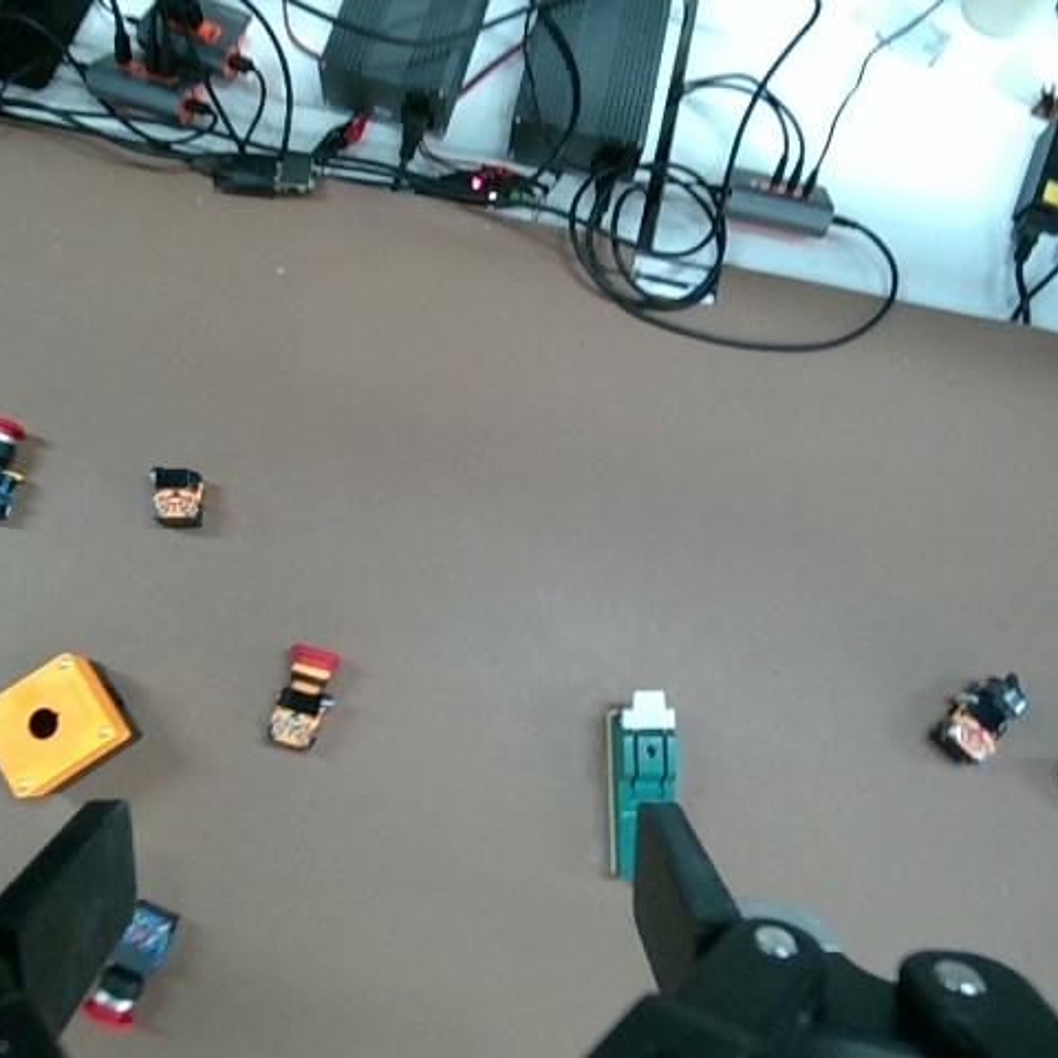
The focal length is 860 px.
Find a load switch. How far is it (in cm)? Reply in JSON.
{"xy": [651, 772], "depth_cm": 62.2}
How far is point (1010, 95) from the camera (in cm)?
85.1
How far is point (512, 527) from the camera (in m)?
0.71
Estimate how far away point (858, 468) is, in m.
0.73
